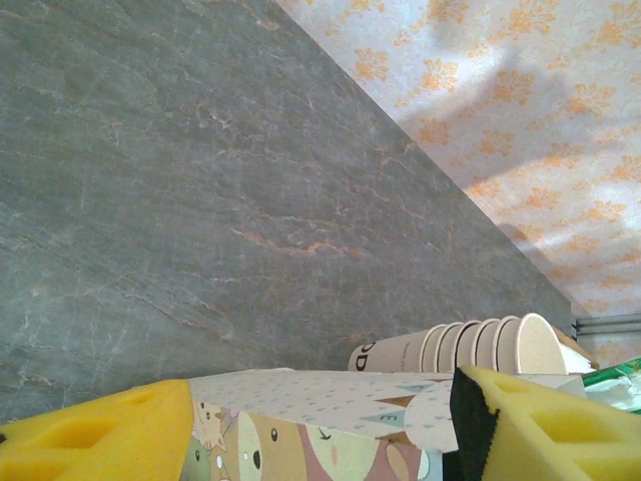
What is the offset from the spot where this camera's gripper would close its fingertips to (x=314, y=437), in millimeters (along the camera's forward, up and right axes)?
(40, -32, -1)

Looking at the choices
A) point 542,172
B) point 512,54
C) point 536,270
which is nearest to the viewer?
point 512,54

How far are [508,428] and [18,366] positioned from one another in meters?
0.312

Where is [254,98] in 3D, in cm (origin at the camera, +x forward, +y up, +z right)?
(45.1, 16.4, -7.0)

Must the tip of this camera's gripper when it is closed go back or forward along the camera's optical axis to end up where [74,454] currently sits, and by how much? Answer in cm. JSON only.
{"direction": "back", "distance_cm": 3.5}

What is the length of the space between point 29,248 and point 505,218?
0.703 metres

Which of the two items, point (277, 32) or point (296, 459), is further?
point (277, 32)

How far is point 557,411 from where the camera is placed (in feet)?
0.230

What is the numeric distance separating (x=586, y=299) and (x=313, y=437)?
912mm

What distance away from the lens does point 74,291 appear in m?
0.296

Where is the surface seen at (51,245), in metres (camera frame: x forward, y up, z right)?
(0.294, -0.003, -0.199)

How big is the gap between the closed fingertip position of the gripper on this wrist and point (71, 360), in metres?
0.266

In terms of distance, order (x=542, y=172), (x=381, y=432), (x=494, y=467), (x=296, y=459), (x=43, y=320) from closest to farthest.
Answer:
(x=494, y=467) < (x=381, y=432) < (x=296, y=459) < (x=43, y=320) < (x=542, y=172)

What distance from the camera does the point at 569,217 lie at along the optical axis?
666 mm

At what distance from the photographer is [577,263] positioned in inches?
29.63

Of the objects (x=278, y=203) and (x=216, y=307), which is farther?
(x=278, y=203)

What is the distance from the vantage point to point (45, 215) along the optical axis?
0.971 ft

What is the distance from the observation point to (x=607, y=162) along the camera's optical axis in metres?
0.562

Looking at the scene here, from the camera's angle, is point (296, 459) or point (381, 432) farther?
point (296, 459)

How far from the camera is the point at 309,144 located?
48.7 cm

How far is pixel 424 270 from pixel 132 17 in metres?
0.461

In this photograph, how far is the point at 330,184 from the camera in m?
0.491

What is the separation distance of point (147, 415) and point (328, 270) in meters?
0.384

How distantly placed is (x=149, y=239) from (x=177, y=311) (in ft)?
0.217

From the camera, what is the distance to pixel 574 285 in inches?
31.90

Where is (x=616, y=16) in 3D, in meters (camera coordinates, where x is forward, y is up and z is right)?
(0.421, 0.241, 0.323)

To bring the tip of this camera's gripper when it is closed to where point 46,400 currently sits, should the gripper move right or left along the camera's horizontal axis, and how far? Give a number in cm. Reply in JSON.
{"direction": "left", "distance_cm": 18.7}
